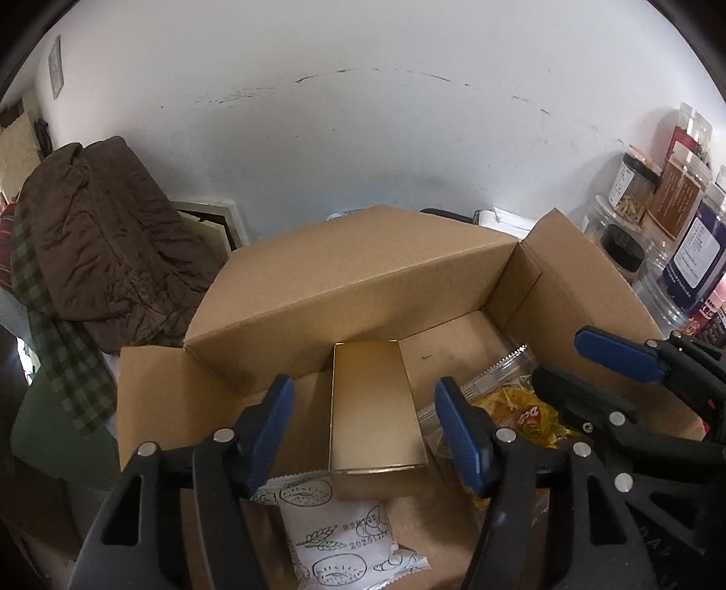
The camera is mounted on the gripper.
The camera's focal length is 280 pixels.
Question: Locate a gold box with one point. Answer 'N/A' if you can't see it.
Answer: (x=374, y=408)

Question: Does this frame include the white snack packet? Return a boolean.
Answer: true

Question: the spot at pixel (x=547, y=388) vs the cardboard box @ (x=345, y=272), which is further away
Answer 'N/A' if you can't see it.
Answer: the cardboard box @ (x=345, y=272)

Question: Guess how far the spot at pixel (x=474, y=312) is from the lens.
Answer: 23.9 centimetres

